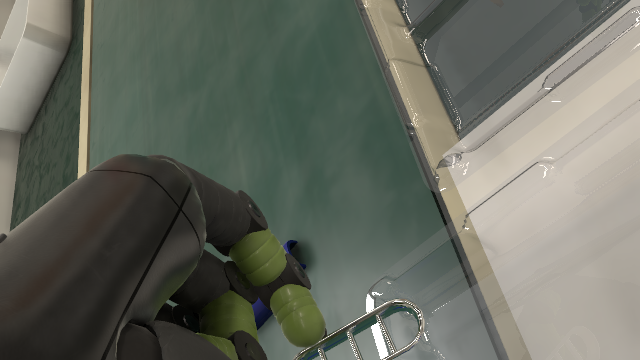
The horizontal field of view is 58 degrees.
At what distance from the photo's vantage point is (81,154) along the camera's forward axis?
71.0cm

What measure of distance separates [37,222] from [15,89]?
93.9 centimetres

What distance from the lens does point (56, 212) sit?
10.8cm

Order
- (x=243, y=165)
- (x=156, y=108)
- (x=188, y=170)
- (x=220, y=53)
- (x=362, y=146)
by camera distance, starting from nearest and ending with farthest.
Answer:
(x=188, y=170) → (x=362, y=146) → (x=243, y=165) → (x=220, y=53) → (x=156, y=108)

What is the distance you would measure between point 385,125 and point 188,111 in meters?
0.247

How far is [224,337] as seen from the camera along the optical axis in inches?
6.29

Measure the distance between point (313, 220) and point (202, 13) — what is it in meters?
0.280

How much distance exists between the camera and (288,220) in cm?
33.6

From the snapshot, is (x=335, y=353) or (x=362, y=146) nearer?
(x=335, y=353)

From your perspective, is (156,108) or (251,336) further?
(156,108)

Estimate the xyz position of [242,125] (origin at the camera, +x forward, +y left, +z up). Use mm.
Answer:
(407, 55, 39)

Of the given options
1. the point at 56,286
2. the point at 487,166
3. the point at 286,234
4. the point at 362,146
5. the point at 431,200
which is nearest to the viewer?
the point at 56,286

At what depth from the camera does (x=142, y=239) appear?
0.109 meters

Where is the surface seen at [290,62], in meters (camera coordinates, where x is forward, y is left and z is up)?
(0.376, 0.019, 0.077)

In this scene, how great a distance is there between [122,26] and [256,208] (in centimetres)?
59.9

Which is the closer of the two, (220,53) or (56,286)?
(56,286)

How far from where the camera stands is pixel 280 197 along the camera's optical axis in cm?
34.8

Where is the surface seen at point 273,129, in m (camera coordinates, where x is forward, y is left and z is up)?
(0.373, 0.030, 0.033)

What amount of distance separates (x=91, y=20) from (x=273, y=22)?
54.2 centimetres

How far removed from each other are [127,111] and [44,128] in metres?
0.380

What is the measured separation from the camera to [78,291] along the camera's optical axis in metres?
0.089

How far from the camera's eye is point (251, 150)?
38.9 cm

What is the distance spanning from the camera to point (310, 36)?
1.194 ft
